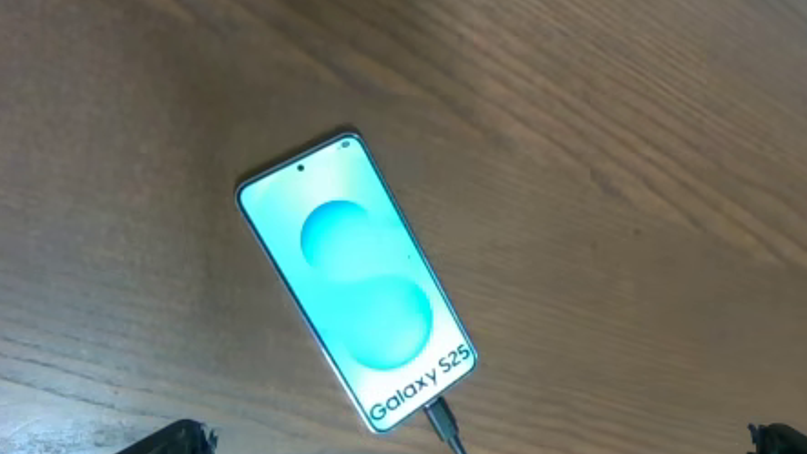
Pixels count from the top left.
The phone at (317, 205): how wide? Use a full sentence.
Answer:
The width across the phone at (317, 205) works out to 6.8 cm.
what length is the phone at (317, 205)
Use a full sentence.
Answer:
The estimated length of the phone at (317, 205) is 14.4 cm.
